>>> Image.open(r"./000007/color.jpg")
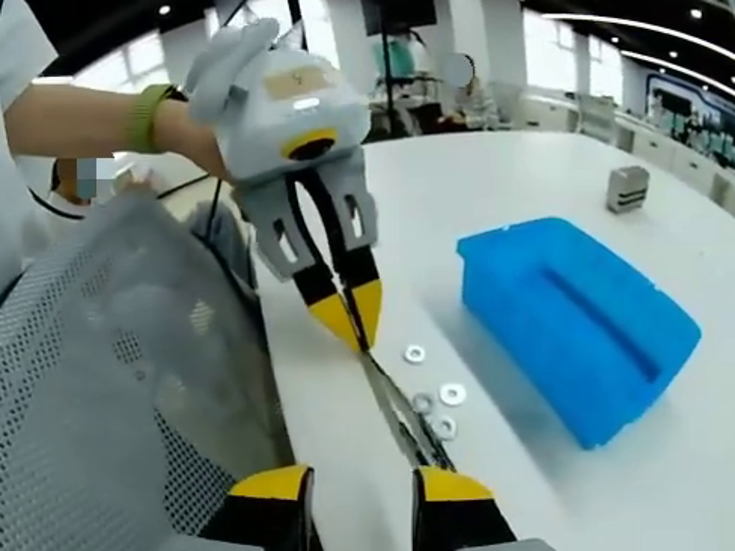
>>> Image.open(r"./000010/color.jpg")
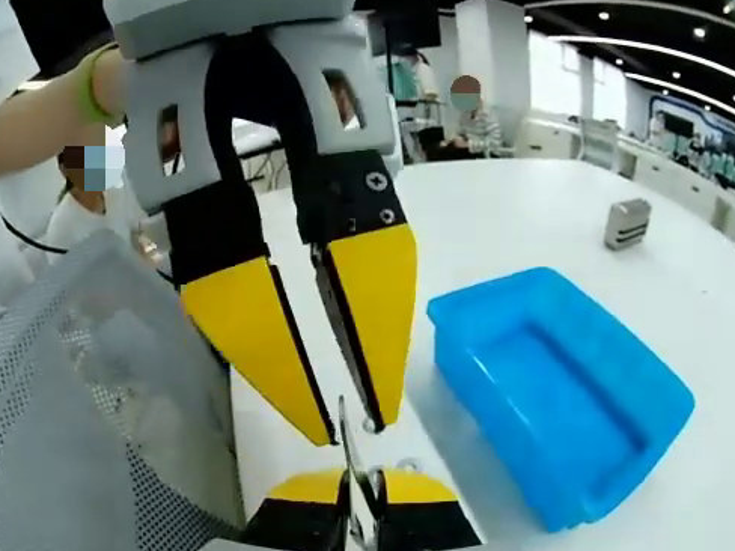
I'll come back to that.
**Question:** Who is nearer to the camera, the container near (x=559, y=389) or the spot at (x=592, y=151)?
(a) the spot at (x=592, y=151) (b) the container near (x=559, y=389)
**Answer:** b

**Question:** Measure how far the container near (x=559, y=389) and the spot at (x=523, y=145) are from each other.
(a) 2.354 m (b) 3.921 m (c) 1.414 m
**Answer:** b

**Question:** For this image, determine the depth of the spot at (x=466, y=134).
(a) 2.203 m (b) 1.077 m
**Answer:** a

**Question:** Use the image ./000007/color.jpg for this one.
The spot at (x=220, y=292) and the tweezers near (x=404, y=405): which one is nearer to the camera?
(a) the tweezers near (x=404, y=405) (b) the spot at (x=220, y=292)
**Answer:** a

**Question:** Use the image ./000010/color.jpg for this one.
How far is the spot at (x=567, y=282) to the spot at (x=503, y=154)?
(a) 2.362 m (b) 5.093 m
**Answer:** a

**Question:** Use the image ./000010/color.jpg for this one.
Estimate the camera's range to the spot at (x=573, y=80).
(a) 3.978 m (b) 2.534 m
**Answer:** a

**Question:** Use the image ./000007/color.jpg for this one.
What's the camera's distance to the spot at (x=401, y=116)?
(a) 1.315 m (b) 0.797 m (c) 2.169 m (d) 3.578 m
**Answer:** c

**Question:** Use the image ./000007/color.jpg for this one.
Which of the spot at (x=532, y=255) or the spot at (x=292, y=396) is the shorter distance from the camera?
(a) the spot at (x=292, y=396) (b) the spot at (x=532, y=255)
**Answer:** a

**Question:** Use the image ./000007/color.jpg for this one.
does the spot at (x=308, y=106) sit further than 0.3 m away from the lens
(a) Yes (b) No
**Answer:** b

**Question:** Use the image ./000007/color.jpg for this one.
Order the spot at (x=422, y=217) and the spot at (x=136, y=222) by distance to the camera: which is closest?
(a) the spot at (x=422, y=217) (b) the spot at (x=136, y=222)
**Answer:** b

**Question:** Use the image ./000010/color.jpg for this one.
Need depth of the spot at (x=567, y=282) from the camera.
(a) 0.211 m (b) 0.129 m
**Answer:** a

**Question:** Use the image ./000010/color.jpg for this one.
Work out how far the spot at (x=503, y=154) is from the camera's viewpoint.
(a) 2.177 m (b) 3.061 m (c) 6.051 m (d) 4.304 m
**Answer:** a

